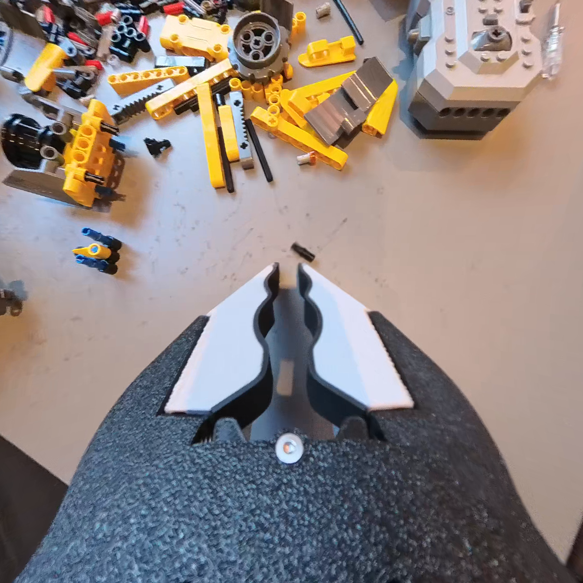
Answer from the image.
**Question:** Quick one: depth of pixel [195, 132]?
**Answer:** 17.0 centimetres

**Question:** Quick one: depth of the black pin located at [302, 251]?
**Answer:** 15.2 centimetres

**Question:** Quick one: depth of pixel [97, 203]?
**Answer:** 16.5 centimetres

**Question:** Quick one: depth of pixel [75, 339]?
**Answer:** 15.3 centimetres

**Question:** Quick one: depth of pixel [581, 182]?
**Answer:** 15.5 centimetres

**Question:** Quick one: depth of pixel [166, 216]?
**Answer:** 16.2 centimetres

